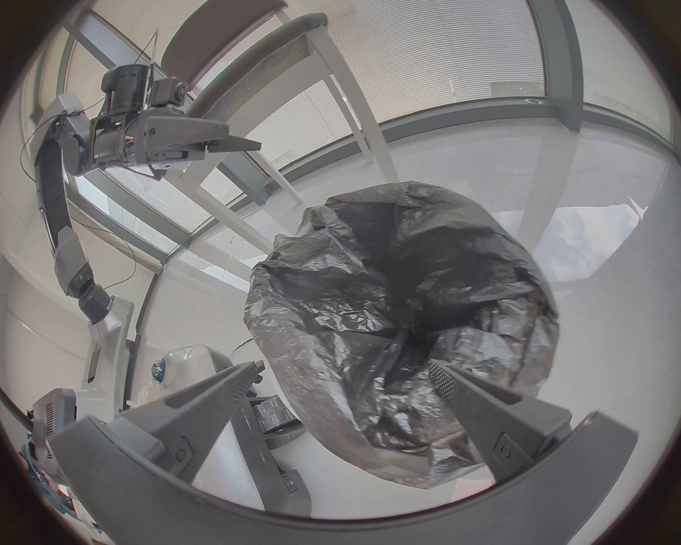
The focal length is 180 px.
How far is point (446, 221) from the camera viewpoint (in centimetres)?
12.8

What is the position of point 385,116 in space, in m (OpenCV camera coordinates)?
(0.189, -0.645, 0.604)

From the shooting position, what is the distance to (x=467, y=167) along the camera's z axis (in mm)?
410

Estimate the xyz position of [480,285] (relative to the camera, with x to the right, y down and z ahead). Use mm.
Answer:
(105, 10, 116)

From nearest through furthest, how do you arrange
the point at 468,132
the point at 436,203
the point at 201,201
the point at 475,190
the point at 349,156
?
the point at 436,203
the point at 201,201
the point at 475,190
the point at 468,132
the point at 349,156

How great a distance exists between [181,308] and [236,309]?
2.277ft

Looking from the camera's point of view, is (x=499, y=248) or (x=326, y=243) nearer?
(x=499, y=248)

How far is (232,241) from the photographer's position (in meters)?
0.942

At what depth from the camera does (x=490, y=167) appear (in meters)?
0.371

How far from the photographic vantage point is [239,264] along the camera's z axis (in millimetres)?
787

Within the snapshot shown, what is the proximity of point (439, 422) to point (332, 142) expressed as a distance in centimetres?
94.3

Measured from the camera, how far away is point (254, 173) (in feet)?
2.865

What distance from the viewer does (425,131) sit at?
55.3 centimetres

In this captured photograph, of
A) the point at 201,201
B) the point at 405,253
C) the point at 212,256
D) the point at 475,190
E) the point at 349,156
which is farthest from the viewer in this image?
the point at 212,256

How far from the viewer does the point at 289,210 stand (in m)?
0.779

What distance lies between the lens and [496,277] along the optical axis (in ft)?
0.342

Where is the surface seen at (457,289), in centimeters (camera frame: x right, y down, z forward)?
(9.5, 1.4, 13.3)

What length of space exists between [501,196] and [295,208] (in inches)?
28.40

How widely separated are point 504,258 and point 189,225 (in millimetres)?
1910

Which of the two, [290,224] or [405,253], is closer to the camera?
[405,253]

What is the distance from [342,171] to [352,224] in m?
0.622

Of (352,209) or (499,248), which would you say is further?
(352,209)

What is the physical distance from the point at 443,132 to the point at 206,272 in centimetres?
135.3
